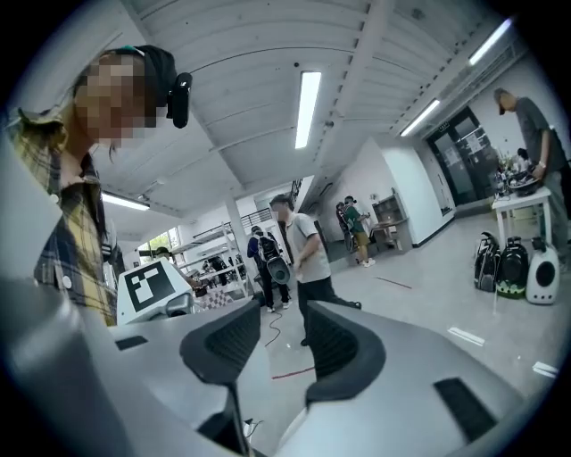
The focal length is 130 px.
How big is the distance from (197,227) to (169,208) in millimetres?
1682

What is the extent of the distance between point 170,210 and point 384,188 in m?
5.275

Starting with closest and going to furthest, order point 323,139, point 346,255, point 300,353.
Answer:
1. point 300,353
2. point 323,139
3. point 346,255

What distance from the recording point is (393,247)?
2.893 meters

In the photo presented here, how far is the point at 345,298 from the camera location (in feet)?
6.108

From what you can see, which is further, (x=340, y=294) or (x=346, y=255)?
(x=346, y=255)

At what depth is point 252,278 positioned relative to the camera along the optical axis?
2.965 m

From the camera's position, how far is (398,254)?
8.073 feet

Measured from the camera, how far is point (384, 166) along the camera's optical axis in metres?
2.515

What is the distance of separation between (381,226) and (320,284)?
2.797m

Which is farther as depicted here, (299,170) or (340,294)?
(299,170)

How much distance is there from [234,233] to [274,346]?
2.488 m

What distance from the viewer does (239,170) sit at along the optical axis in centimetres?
257.0

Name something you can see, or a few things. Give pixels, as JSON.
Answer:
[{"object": "standing person", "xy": [303, 259]}]

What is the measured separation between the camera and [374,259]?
2.858 meters

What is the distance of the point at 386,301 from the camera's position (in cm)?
134.9

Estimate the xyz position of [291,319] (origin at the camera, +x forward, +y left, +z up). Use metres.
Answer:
(1.839, -0.097, -1.306)

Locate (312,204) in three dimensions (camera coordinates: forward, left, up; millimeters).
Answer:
(5112, -1081, 1123)
